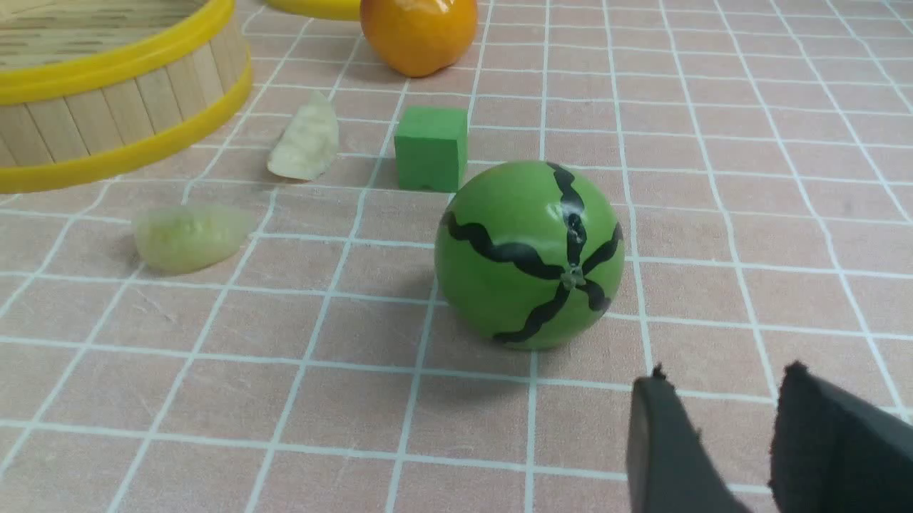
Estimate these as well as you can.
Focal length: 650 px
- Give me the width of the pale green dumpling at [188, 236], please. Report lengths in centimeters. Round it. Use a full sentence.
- To grasp the pale green dumpling at [188, 236], the gripper must open about 3cm.
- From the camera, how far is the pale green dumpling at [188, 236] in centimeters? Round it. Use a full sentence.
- By my estimate, the pale green dumpling at [188, 236] is 31cm from the camera.
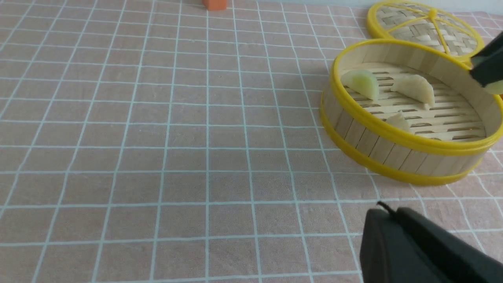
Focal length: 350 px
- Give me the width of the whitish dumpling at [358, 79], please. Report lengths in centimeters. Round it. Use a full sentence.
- To grasp the whitish dumpling at [358, 79], the gripper must open about 3cm.
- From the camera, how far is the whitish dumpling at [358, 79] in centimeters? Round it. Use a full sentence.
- By my estimate, the whitish dumpling at [358, 79] is 49cm from the camera.
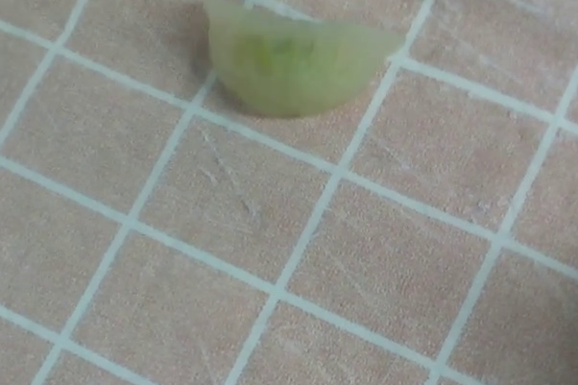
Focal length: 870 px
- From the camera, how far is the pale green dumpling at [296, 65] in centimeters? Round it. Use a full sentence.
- By my estimate, the pale green dumpling at [296, 65] is 24cm from the camera.
